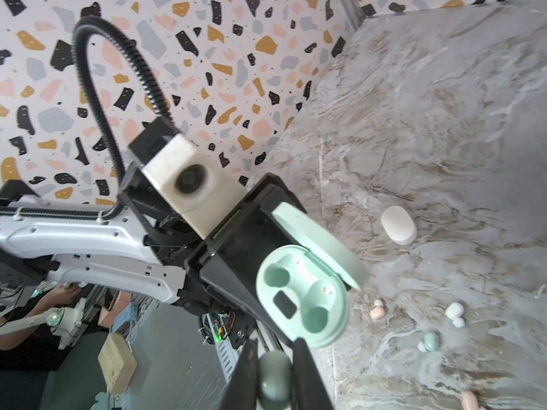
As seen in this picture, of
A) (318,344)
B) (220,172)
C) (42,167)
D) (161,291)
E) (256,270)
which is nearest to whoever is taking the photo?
(318,344)

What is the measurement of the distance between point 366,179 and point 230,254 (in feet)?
1.242

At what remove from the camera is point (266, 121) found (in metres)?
0.789

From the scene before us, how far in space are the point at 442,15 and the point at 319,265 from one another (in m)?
0.668

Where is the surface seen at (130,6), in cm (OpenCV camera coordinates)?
(-30.5, -39.6, 54.4)

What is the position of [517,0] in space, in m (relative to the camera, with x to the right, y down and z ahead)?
(0.436, -0.342, 0.449)

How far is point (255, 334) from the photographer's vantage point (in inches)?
19.72

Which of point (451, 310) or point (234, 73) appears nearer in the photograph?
point (451, 310)

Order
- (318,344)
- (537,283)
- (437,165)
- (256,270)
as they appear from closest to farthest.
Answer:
(318,344) → (256,270) → (537,283) → (437,165)

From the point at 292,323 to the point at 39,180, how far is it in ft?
2.393

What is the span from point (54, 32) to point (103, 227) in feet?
1.508

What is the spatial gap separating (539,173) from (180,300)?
0.574 meters

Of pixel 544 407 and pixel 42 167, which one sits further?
pixel 42 167

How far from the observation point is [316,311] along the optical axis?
0.130 meters

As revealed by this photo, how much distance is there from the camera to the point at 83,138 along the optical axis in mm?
597

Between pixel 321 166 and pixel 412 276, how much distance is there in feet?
0.988

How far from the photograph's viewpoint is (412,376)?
31.5cm

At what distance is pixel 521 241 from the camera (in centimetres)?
30.3

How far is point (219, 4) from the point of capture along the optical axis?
61.3 centimetres

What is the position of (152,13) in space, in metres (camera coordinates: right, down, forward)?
(-0.269, -0.398, 0.565)

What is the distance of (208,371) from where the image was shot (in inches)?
21.04

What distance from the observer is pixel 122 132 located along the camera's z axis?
2.071 ft

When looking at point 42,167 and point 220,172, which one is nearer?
point 220,172
